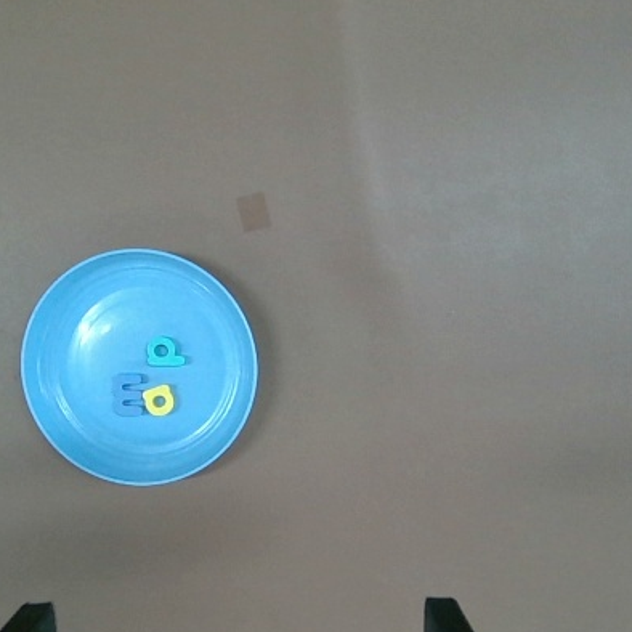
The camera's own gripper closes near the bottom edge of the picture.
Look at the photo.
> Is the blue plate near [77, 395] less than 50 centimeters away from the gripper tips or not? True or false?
True
